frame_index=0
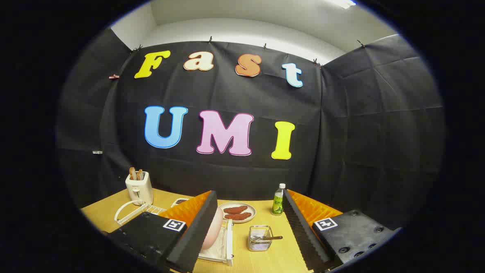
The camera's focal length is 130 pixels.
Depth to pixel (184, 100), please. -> 77.2 cm.
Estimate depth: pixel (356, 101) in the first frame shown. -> 67.5 cm.
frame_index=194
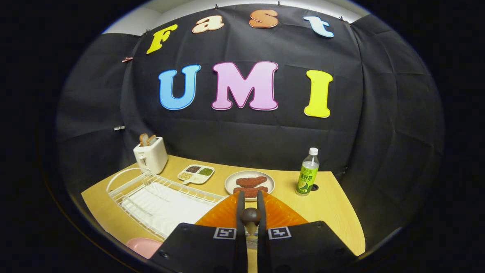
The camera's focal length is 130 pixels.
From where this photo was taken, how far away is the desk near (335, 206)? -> 31.9 cm.
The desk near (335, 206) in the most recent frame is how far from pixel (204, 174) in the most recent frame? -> 56.0 cm.
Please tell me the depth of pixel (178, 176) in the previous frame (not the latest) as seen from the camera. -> 74.3 cm.
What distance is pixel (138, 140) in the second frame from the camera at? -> 80.5 cm.
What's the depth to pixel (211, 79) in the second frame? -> 64.6 cm.
